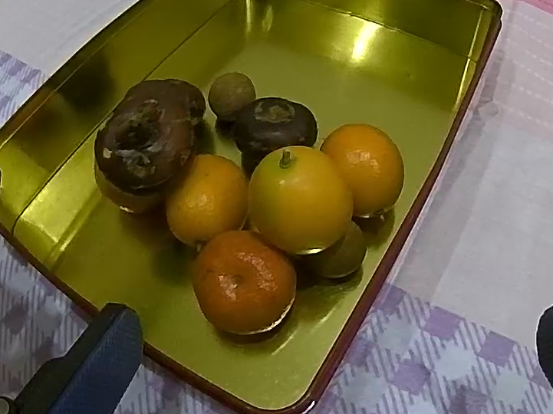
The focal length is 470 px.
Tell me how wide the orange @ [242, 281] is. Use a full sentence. A grasp on the orange @ [242, 281] requires a jaw opening of about 3.9 cm.
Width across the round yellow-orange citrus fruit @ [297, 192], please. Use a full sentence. A grasp on the round yellow-orange citrus fruit @ [297, 192] requires a jaw opening of about 3.5 cm.
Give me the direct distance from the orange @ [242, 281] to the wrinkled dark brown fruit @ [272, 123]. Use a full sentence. Between the orange @ [242, 281] and the wrinkled dark brown fruit @ [272, 123], the distance is 8.0 cm.
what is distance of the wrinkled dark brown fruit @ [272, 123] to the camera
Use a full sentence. Along the camera's viewing axis, the wrinkled dark brown fruit @ [272, 123] is 21.4 cm out.
